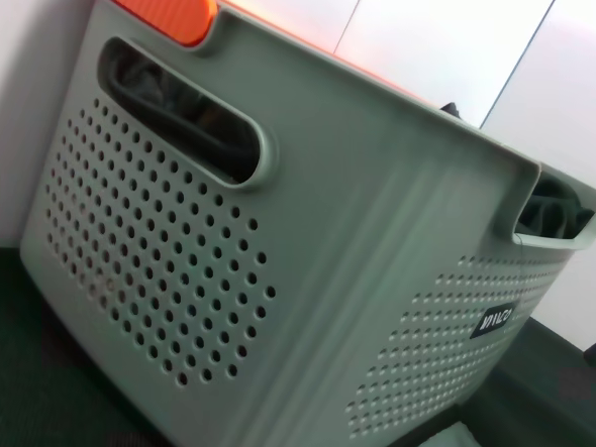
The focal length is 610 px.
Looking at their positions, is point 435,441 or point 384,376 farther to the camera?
point 435,441

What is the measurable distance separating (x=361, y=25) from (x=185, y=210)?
0.346 metres

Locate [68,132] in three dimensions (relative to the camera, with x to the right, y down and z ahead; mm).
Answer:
(-122, -48, 329)

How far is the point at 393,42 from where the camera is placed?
0.601 metres

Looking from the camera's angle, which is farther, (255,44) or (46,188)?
(46,188)

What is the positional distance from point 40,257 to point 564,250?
30.8 cm

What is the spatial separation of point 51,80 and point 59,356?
0.158 m

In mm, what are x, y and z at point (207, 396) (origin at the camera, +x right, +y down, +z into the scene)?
(-39, 75, 267)

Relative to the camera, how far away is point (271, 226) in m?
0.244

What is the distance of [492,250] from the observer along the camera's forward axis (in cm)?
28.7

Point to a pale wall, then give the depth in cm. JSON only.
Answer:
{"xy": [452, 40], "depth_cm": 68.4}

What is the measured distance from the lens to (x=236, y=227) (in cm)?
25.4

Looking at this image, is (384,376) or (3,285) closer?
(384,376)

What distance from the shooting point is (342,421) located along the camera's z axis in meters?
0.282

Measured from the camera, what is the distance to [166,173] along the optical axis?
0.897ft

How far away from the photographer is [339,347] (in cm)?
25.0

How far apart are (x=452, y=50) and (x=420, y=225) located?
51.4cm

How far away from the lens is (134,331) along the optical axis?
288 mm
